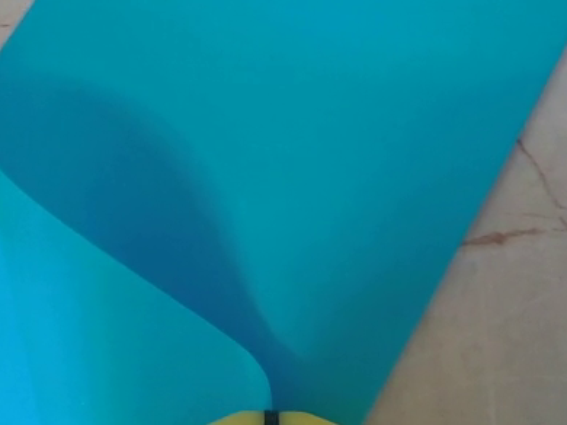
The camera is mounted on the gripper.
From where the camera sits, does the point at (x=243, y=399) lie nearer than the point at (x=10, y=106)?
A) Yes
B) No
A
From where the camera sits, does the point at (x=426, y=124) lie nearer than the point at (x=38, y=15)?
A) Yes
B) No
A
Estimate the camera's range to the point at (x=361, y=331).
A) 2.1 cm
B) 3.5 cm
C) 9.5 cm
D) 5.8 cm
C
